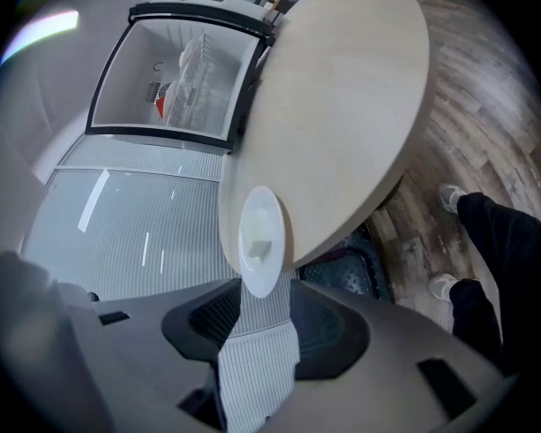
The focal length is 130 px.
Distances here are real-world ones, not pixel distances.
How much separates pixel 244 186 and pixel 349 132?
0.254 metres

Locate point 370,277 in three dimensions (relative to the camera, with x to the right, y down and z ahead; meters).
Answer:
(0.479, 0.293, 0.524)

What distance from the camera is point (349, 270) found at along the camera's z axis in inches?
24.58

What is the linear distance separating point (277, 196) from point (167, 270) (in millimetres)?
796

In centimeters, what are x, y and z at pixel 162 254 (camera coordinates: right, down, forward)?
(-61.5, 22.1, 62.2)

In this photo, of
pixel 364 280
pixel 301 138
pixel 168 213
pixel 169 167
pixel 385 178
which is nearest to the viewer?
pixel 385 178

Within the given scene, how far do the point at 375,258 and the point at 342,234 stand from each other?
63.4cm

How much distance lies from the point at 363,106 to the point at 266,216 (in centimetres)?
14.8

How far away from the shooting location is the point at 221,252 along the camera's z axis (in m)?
0.791

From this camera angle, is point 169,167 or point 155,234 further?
point 169,167

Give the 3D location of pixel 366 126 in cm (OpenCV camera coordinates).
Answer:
(6.2, -5.7, 6.5)

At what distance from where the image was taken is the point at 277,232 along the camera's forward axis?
14.2 centimetres

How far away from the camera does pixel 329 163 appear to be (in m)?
0.096

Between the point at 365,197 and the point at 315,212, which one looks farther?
the point at 315,212

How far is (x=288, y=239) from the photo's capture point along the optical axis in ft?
0.451

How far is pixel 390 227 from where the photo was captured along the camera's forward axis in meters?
0.579

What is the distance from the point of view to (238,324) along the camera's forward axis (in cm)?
63.1

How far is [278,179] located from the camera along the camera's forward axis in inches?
6.54

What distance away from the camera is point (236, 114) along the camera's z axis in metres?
0.314

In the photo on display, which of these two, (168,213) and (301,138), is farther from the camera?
(168,213)

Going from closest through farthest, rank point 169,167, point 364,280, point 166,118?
point 166,118 < point 364,280 < point 169,167

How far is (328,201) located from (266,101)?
27.4 cm

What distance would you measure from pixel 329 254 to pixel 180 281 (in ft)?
2.844
